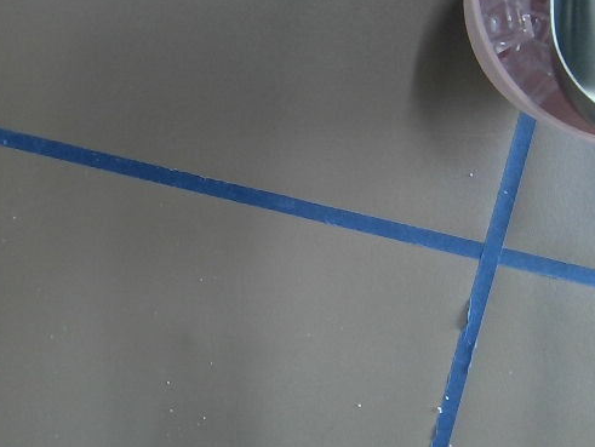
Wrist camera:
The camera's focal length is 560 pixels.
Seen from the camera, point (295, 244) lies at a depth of 32.5 centimeters.
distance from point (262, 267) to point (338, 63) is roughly 12.4 centimeters
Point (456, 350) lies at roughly 33.1 centimeters from the camera.
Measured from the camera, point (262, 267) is 32.6 centimeters away.
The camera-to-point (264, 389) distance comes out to 33.4 centimeters.
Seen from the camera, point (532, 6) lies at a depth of 27.1 centimeters.
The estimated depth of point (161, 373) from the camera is 33.3 centimeters.
